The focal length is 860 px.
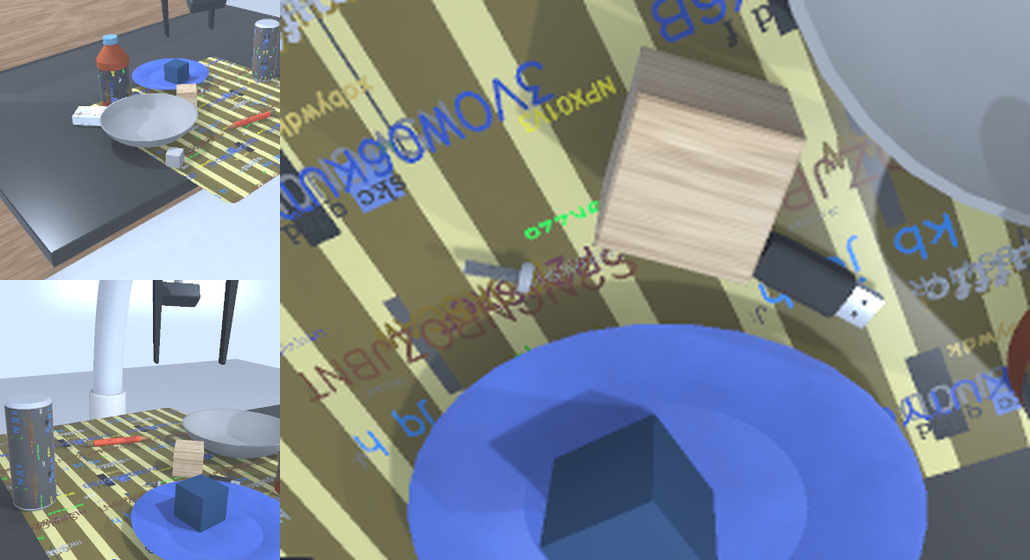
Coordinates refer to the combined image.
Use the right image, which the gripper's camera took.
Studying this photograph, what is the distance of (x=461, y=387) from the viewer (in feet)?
0.98

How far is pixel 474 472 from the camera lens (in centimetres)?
30.3

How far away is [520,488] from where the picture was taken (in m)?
0.32

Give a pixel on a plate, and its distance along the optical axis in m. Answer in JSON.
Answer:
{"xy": [765, 467], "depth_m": 0.309}

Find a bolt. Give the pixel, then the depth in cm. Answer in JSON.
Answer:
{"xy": [501, 274], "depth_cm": 26.7}

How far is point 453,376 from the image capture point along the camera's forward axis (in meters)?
0.29

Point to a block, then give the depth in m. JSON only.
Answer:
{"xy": [630, 521], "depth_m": 0.265}

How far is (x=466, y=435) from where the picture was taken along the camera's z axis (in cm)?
29.1

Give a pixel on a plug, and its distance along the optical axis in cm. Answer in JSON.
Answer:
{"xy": [815, 280], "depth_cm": 26.2}

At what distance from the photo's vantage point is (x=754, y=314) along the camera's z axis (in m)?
0.28

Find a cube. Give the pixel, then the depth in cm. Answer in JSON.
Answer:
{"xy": [698, 168], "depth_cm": 21.0}
